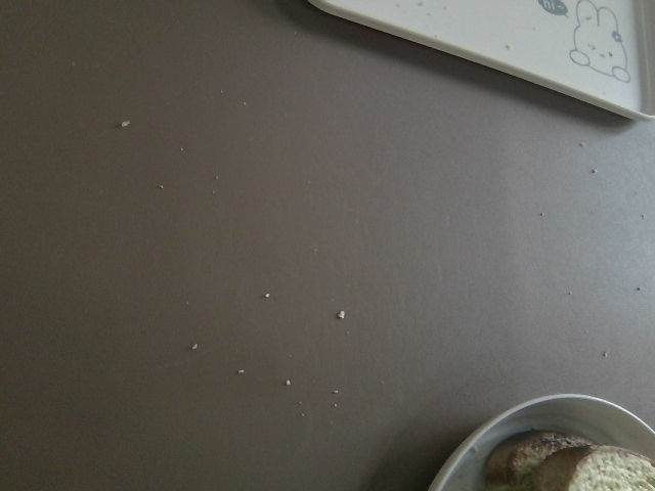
- Is the gap between the camera and the surface at <403, 398> smaller than 100 millimeters? Yes or no?
- no
- Which object, the surface at <86, 459> or the surface at <548, 52>, has more distance to the camera?
- the surface at <548, 52>
- camera-to-surface at <509, 326> minus camera-to-surface at <314, 423>?
- 50 millimeters
- Range to the surface at <162, 202>?
- 229 millimeters
- What's the distance to the surface at <194, 149> from the camera position?
- 240 millimeters
